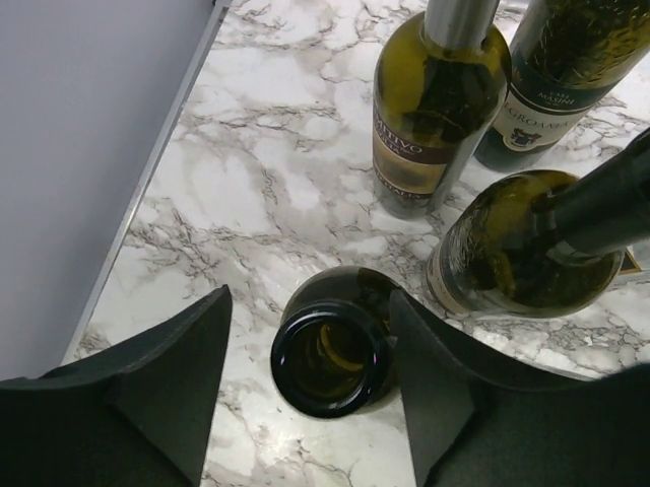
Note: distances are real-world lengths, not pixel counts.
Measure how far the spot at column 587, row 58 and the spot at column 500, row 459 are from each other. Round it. 0.25 m
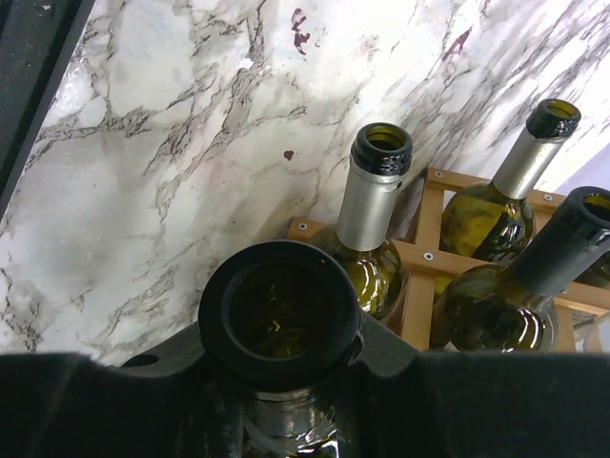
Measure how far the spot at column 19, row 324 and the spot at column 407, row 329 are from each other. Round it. 0.26 m
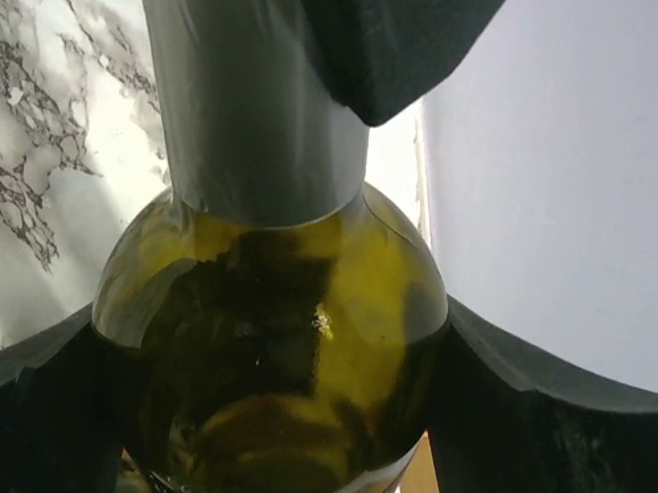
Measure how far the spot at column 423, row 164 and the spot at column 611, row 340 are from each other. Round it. 0.23 m
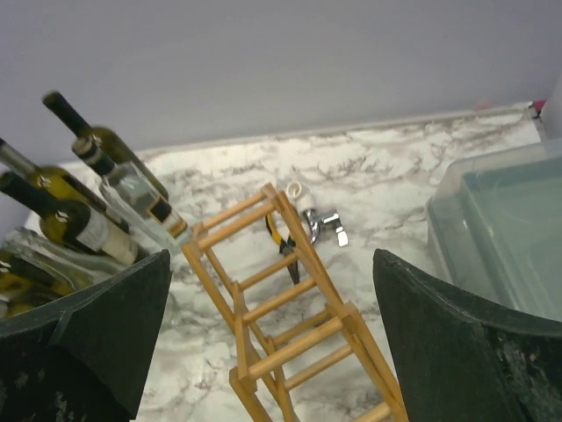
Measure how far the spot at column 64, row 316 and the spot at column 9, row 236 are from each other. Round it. 0.37 m
